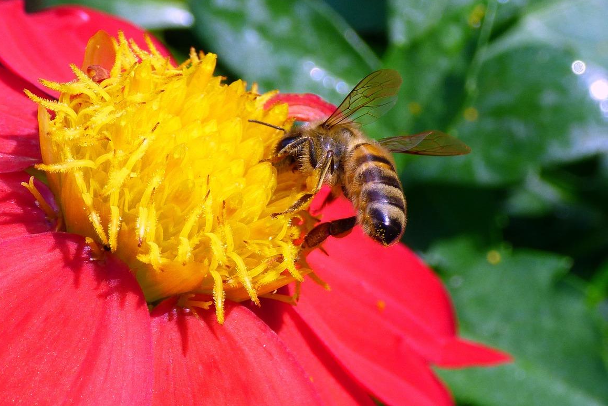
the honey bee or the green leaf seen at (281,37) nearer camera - the honey bee
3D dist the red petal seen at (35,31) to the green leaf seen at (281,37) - 0.030 metres
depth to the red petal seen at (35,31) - 0.103 metres
